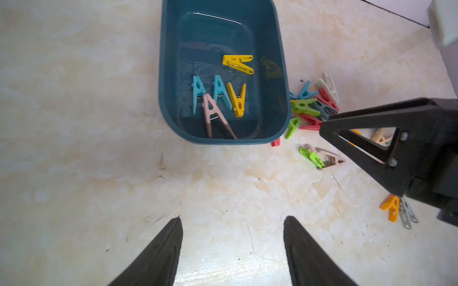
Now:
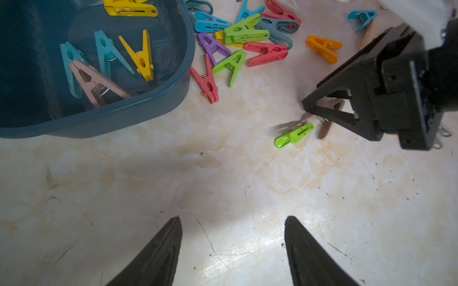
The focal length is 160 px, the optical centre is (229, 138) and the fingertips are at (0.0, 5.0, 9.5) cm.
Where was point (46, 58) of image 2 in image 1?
[180, 80]
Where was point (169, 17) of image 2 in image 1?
[260, 79]
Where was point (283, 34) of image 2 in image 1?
[326, 115]
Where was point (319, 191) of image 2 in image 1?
[328, 232]
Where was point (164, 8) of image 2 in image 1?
[257, 71]
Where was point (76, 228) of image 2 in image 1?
[171, 203]
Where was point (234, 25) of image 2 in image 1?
[300, 101]
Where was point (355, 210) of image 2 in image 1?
[347, 254]
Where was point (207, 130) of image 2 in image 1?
[265, 163]
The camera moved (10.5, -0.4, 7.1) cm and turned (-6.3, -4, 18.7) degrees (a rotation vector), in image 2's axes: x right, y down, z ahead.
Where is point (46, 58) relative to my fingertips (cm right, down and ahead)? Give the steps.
In image 1: (180, 80)
Lens distortion: small
Without the rotation = (180, 80) rotated by (6.3, 4, -18.7) degrees = (171, 79)
Parallax in x = 171 − 46 = 125 px
Pixels from centre = 171 − 229 = -58 px
Depth = (focal length × move right − pixels from centre × move ahead) / parallax = (160 × 10.5 − (-58) × 7.1) / 125 = (1680 − (-411.8)) / 125 = 2091.8 / 125 = 16.7 cm
Right of the camera ≈ -19.2 cm
Down from the camera ≈ -7.9 cm
Offset = (right, down, depth) − fingertips = (-19.2, -7.9, 16.7) − (0.0, 5.0, 9.5) = (-19.2, -12.9, 7.2) cm
Would closing now pinch that exact spot? no
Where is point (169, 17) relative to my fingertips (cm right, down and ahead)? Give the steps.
In image 1: (260, 79)
Lens distortion: small
Without the rotation = (260, 79) rotated by (6.3, 4, -18.7) degrees = (248, 48)
Parallax in x = 248 − 169 = 79 px
Pixels from centre = 248 − 229 = 19 px
Depth = (focal length × move right − pixels from centre × move ahead) / parallax = (160 × 10.5 − 19 × 7.1) / 79 = (1680 − 134.9) / 79 = 1545.1 / 79 = 19.6 cm
Right of the camera ≈ -7.4 cm
Down from the camera ≈ -13.9 cm
Offset = (right, down, depth) − fingertips = (-7.4, -13.9, 19.6) − (0.0, 5.0, 9.5) = (-7.4, -18.9, 10.1) cm
Would closing now pinch that exact spot? no
